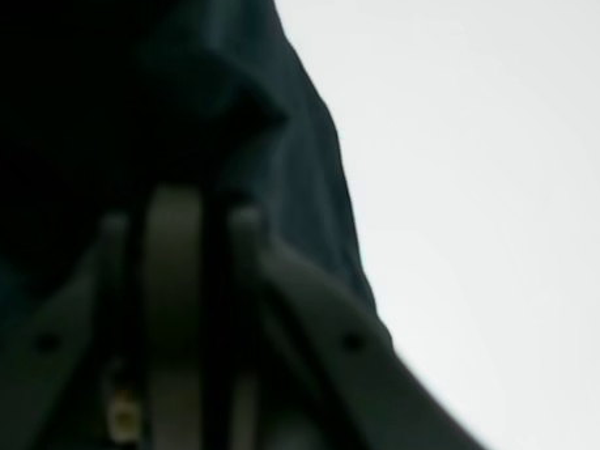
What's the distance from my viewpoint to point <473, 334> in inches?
11.6 inches
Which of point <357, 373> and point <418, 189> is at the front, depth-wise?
Point <357, 373>
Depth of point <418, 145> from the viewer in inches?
11.0 inches
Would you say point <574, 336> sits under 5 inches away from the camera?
No
